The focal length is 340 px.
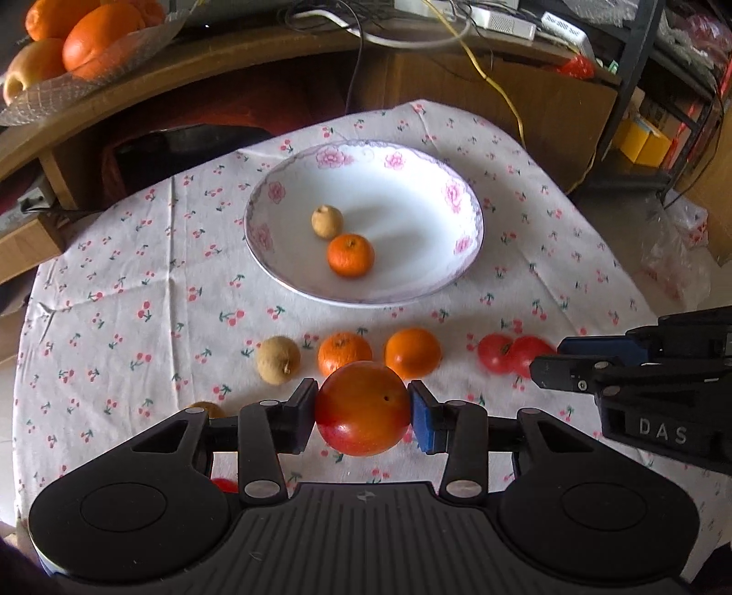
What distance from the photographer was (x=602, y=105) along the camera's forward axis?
0.411 m

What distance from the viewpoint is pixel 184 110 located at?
0.320m

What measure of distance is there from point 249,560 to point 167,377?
20.3 cm

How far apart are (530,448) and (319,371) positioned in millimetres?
159

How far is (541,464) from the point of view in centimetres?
6.4

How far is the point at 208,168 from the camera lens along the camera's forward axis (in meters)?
0.317

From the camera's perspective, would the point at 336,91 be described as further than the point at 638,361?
Yes

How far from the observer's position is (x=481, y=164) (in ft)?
1.099

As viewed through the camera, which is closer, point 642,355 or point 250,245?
point 642,355

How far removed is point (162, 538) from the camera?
1.62 inches

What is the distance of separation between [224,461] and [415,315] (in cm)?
16.1

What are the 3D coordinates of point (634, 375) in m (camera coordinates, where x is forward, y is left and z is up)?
(0.100, -0.104, -0.025)

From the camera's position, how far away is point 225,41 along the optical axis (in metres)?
0.245

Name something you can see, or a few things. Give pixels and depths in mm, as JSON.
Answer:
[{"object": "orange-red fruit", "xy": [363, 414], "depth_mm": 128}, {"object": "plate", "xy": [471, 202], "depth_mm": 258}]

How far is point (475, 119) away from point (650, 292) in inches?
24.98

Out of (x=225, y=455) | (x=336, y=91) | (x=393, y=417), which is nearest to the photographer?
(x=393, y=417)

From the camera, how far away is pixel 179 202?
0.975 feet

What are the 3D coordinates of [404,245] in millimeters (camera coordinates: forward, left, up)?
(265, -31, 50)
